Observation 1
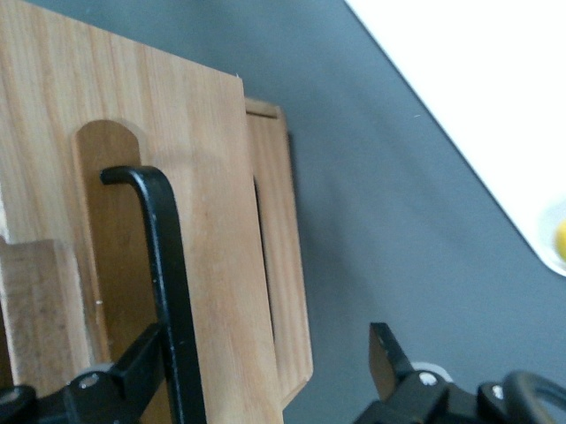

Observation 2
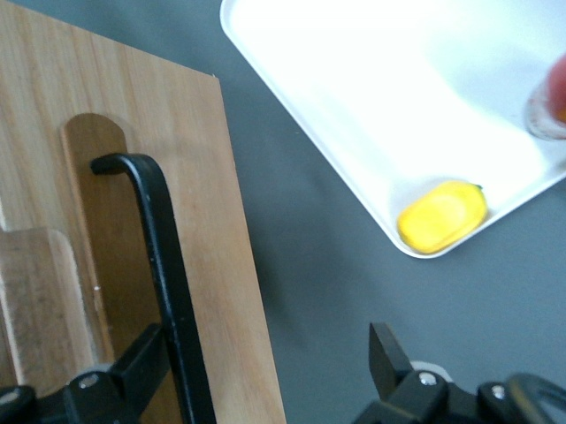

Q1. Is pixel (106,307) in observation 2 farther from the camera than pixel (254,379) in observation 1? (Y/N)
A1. N.

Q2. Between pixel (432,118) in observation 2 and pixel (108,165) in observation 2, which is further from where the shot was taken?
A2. Pixel (432,118) in observation 2.

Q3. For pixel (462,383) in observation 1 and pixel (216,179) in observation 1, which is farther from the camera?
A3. Pixel (462,383) in observation 1.

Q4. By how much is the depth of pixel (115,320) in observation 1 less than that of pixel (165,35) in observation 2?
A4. 32.0 centimetres.

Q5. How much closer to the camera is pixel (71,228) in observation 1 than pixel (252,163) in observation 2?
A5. 28.9 centimetres.

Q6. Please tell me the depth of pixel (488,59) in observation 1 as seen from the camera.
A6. 29.5 centimetres.

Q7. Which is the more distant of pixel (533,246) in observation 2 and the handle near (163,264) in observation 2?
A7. Pixel (533,246) in observation 2.

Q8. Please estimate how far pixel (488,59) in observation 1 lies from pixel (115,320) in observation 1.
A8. 34.3 centimetres.

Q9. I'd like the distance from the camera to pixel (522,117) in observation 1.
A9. 28.8 centimetres.

